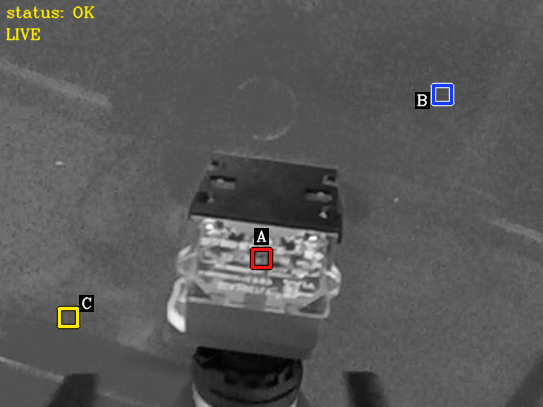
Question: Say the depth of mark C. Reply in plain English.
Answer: The distance between the camera and mark C comes out to 207 millimetres.

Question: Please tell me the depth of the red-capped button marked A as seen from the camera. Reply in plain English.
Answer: In this image, the depth of the red-capped button marked A is roughly 148 millimetres.

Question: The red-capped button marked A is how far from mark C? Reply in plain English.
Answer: The real-world distance between mark C and the red-capped button marked A is approximately 86 millimetres.

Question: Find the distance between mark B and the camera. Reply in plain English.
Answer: From where the picture was taken, mark B is about 160 millimetres away.

